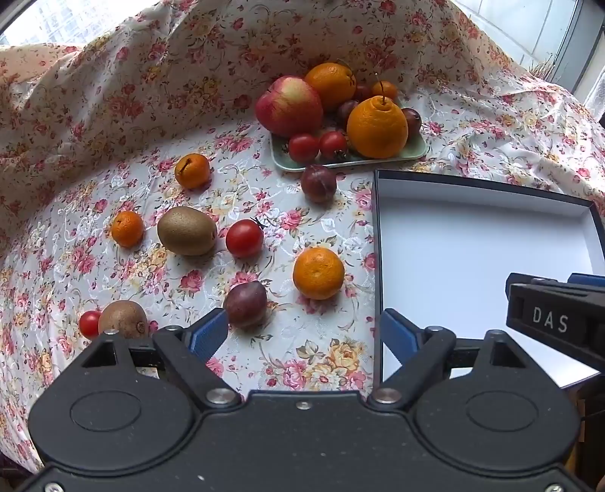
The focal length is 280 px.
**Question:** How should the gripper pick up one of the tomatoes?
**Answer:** Close on it slowly with light pressure so the skin doesn't split.

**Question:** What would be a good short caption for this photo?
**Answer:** Robot gripper above scattered fruit

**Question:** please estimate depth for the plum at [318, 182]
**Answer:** 26.7 cm.

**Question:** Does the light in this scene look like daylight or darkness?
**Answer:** Daylight

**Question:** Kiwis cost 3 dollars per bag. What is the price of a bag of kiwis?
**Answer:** 3 dollars

